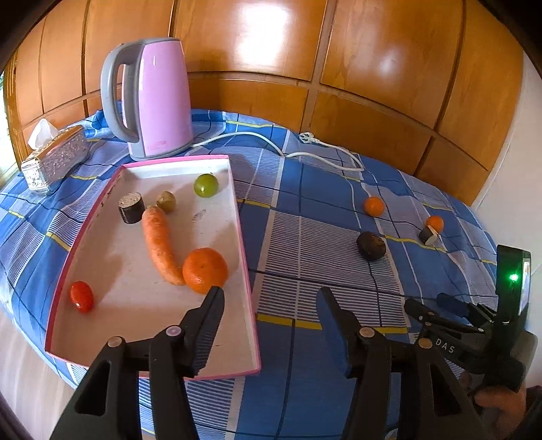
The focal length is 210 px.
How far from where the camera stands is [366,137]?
1.556 feet

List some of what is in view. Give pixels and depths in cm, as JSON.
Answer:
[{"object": "kettle", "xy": [149, 98], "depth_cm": 24.7}, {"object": "blue checked cloth", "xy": [321, 210], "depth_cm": 29.8}, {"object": "smaller olive fruit", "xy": [166, 202], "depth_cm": 22.7}, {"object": "tangerine", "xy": [204, 270], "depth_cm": 15.5}, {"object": "pink-rimmed tray", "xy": [220, 231], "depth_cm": 22.9}]

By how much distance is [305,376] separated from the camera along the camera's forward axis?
137mm

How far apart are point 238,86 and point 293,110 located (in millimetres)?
152

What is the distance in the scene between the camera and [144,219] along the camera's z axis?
189mm

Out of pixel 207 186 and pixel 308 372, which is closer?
pixel 308 372

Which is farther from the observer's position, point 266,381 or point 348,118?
point 348,118

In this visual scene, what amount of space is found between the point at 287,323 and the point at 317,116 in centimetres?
49.1

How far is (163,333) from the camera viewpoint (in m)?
0.07

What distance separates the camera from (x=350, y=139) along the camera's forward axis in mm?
488

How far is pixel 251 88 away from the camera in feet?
1.37

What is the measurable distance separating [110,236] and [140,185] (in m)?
0.11

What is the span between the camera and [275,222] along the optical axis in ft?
0.85

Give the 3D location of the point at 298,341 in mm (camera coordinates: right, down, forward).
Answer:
(25, 89, 158)

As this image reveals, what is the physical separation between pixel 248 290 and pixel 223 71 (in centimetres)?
51.6

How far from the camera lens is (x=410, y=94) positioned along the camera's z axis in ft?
1.17

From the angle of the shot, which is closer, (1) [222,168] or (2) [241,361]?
(2) [241,361]

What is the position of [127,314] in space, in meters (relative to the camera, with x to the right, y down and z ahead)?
(-0.126, 0.070, 0.144)
